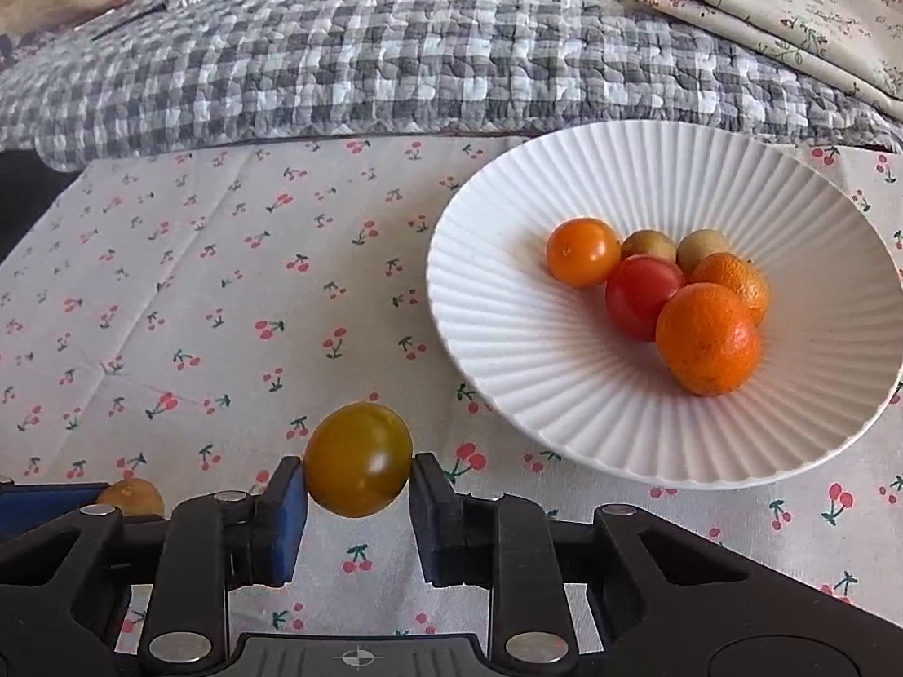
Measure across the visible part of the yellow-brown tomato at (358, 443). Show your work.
True span ≈ 2.7 cm
Edge pixels: (358, 402), (358, 518)
Apparent span = 518 - 402 = 116 px
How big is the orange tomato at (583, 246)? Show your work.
True span ≈ 3.1 cm
Edge pixels: (583, 218), (583, 289)
Apparent span = 289 - 218 = 71 px
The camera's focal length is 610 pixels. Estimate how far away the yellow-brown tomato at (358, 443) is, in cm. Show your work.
Depth = focal length · true span / apparent span = 610 · 2.7 / 116 = 14.2 cm
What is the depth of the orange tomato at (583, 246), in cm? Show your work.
Depth = focal length · true span / apparent span = 610 · 3.1 / 71 = 26.6 cm
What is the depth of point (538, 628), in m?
0.06
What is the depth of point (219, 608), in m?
0.07
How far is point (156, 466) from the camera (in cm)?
27.0
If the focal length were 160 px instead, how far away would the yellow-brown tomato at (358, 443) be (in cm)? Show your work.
Depth = focal length · true span / apparent span = 160 · 2.7 / 116 = 3.7 cm
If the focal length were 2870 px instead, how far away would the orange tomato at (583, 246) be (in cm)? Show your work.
Depth = focal length · true span / apparent span = 2870 · 3.1 / 71 = 125.3 cm
